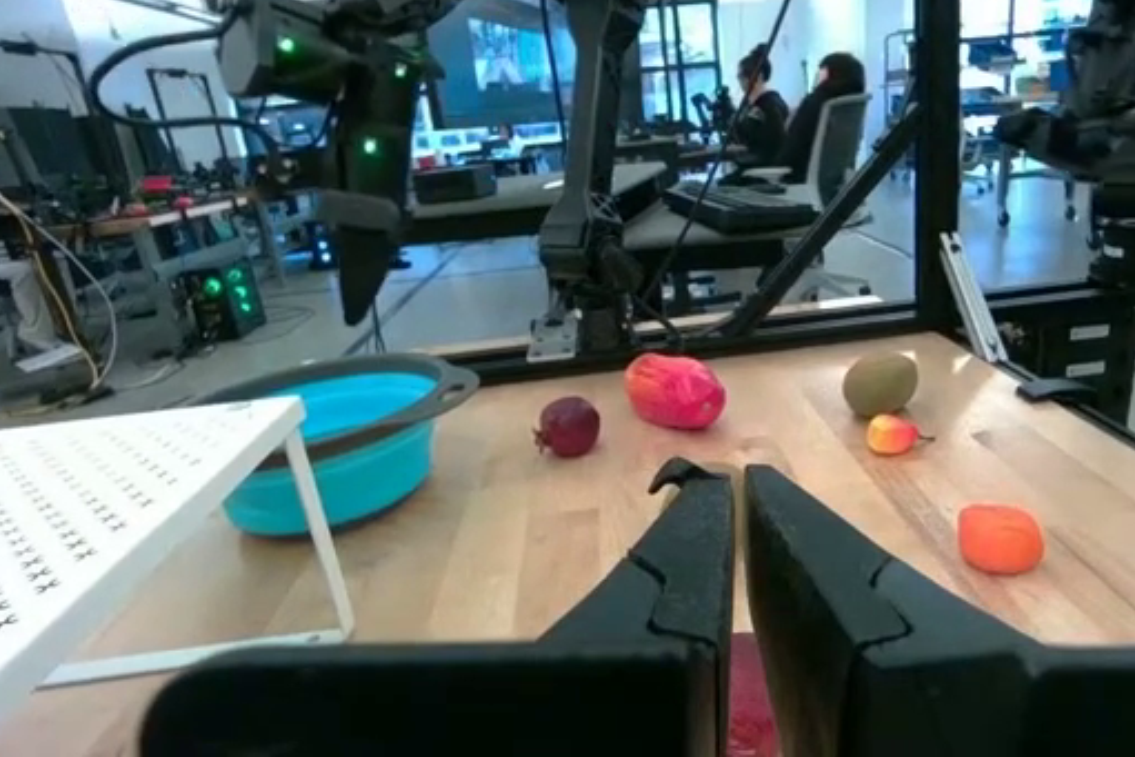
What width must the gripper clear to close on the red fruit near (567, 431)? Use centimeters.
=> about 5 cm
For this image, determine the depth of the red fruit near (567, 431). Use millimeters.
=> about 561 mm
